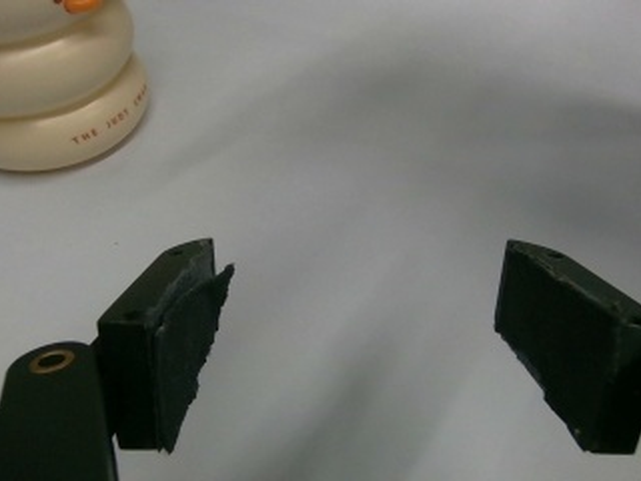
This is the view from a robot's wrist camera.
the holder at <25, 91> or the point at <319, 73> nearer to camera Weighing the holder at <25, 91> against the point at <319, 73> for camera distance, the nearer is the holder at <25, 91>.
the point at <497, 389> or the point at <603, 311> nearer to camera Weighing the point at <497, 389> against the point at <603, 311> for camera distance, the nearer is the point at <603, 311>.
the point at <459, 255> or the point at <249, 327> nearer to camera Weighing the point at <459, 255> against the point at <249, 327> for camera distance, the nearer is the point at <249, 327>.
